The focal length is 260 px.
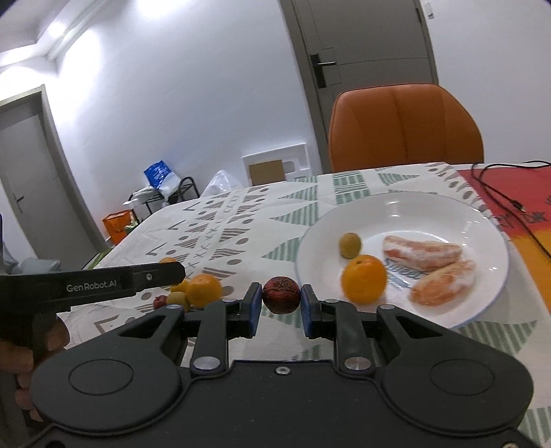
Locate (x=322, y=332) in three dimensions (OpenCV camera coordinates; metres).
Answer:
(0.015, 0.040, 0.092)

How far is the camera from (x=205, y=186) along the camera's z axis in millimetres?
1955

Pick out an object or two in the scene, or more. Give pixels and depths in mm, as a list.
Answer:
- green fruit (349,244): 259 mm
- dark red wrinkled fruit (280,294): 123 mm
- plate (430,206): 265 mm

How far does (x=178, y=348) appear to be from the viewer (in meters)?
0.07

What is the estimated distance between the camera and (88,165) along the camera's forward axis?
2.04m

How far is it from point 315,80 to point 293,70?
153 millimetres

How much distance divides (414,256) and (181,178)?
201.7 cm

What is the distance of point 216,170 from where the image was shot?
6.128ft

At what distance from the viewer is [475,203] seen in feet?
0.87

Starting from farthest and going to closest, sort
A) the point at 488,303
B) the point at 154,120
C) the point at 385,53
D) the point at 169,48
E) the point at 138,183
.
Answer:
the point at 138,183 → the point at 154,120 → the point at 169,48 → the point at 385,53 → the point at 488,303

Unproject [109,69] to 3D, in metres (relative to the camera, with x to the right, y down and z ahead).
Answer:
(-1.477, -1.349, 1.499)

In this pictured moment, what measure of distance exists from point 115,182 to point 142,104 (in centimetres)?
86.3

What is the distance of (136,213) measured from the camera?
2.03 meters

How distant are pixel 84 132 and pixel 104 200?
75.7 cm

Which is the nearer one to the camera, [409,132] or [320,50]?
[409,132]

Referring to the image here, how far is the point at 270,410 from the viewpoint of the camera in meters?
0.04

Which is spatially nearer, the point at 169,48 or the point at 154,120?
the point at 169,48

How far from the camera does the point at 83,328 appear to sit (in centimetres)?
26.2
